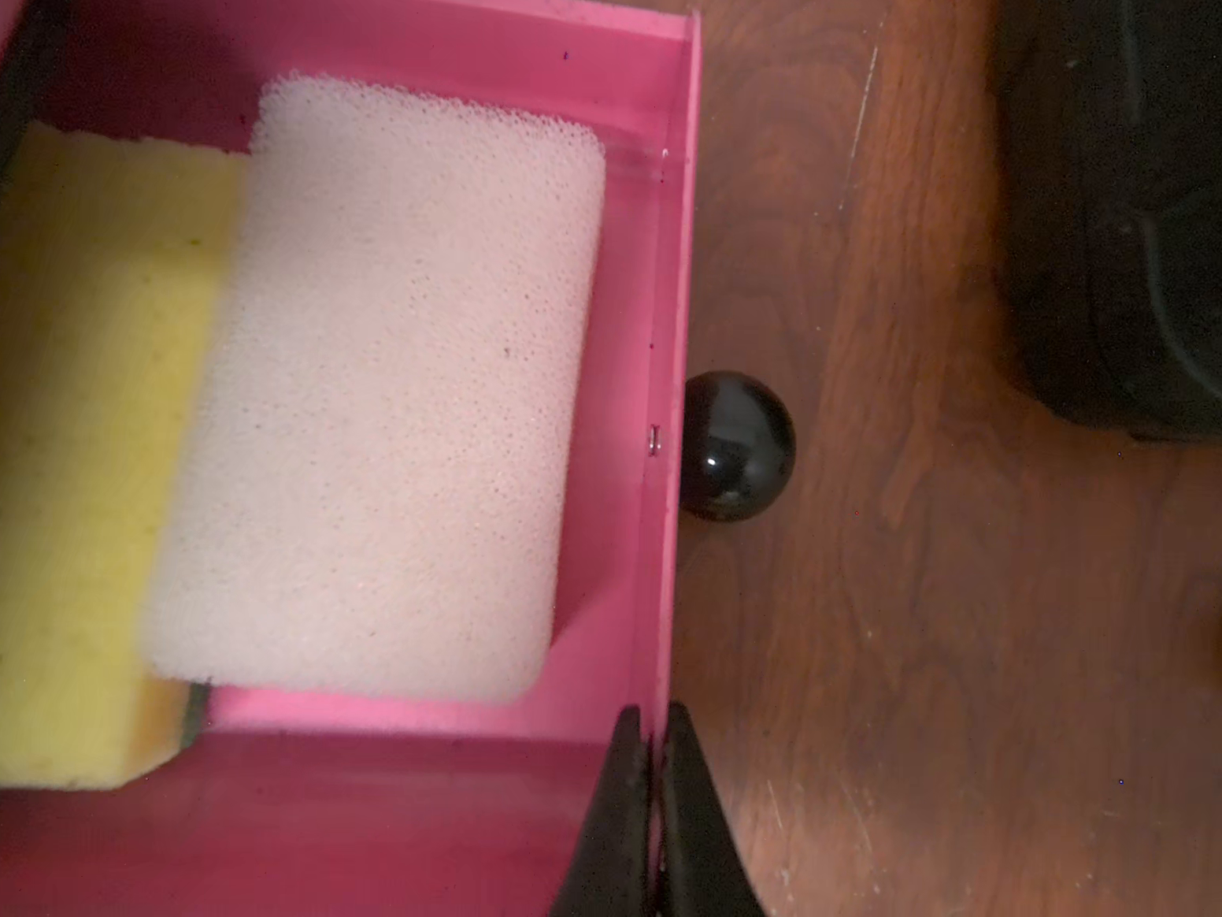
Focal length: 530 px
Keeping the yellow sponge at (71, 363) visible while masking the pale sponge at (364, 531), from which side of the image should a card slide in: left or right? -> right
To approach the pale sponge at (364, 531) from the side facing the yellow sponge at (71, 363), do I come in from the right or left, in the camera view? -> left
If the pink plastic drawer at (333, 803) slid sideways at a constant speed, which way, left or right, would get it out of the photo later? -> right
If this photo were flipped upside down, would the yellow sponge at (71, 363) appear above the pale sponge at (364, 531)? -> no
